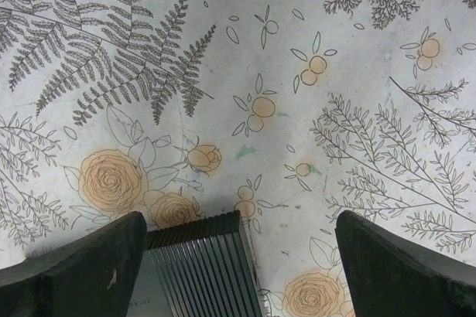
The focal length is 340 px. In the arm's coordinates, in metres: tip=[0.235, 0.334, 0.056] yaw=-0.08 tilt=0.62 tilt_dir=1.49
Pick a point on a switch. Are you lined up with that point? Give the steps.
Switch: at (196, 284)
Going straight down, the gripper lands at: (241, 186)
Offset right in the image ≈ -0.025 m
Offset up in the image ≈ -0.048 m
Image right, in the arm's axes = (cos(yaw), sin(yaw)) = (cos(-0.08), sin(-0.08)) = (0.997, -0.080)
Image up, in the arm's axes = (-sin(yaw), cos(yaw)) = (0.080, 0.997)
Move = offset right × image right + offset up × image up = -0.025 × (0.997, -0.080) + (-0.048) × (0.080, 0.997) = (-0.029, -0.046) m
New position = tip + move = (0.235, 0.334) + (-0.029, -0.046) = (0.206, 0.288) m
Length of the move = √((-0.029)² + (-0.046)²) = 0.054 m
Lined up (within 0.02 m)? 0.054 ≥ 0.02, so no
